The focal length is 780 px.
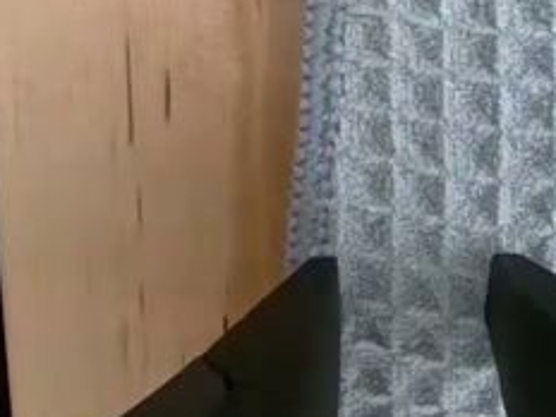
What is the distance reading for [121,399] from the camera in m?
0.108

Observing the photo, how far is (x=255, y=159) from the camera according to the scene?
101 mm

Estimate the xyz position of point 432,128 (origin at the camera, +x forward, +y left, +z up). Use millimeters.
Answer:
(94, -19, 10)

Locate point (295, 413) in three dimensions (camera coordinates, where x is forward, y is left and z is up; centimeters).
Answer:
(7.0, -0.2, -1.8)

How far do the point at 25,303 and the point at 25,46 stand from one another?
3.4 cm

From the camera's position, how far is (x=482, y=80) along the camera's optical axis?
92 millimetres

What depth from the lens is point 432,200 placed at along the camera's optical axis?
3.75 inches

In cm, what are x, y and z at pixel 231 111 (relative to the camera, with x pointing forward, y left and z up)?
(10.1, 0.6, 1.3)

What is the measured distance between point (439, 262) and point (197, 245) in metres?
0.031

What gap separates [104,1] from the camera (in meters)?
0.102

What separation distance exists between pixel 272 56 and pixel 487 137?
2.9cm

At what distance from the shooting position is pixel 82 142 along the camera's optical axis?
10.4cm

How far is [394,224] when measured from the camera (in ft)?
0.315

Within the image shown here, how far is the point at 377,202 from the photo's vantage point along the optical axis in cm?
9.6

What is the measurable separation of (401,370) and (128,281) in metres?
0.037

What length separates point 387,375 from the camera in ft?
0.325
